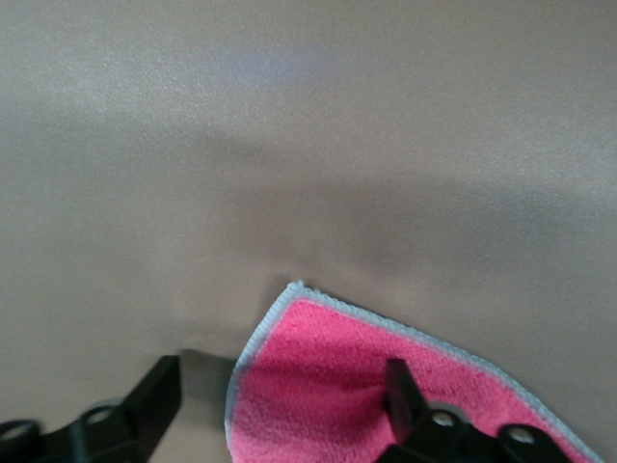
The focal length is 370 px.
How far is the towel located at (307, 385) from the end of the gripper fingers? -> about 1.9 centimeters
